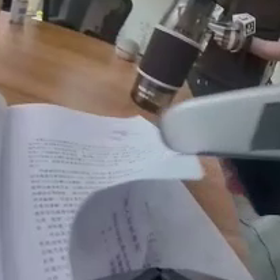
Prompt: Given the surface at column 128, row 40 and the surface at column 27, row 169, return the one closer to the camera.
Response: the surface at column 27, row 169

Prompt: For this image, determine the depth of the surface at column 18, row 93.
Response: 27.0 cm

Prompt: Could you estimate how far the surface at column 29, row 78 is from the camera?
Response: 32.1 cm

